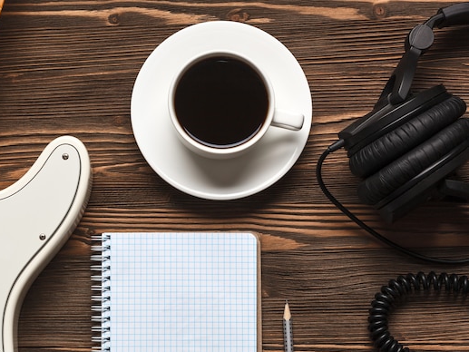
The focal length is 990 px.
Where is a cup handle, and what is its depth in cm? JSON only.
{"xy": [288, 120], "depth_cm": 81.4}
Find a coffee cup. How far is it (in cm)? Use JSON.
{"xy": [224, 105], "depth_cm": 82.5}
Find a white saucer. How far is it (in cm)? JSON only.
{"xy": [205, 168], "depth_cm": 84.2}
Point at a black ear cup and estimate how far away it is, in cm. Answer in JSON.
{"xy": [405, 137], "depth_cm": 79.5}
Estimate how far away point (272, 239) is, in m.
0.874
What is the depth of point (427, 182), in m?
0.798
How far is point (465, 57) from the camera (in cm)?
87.9
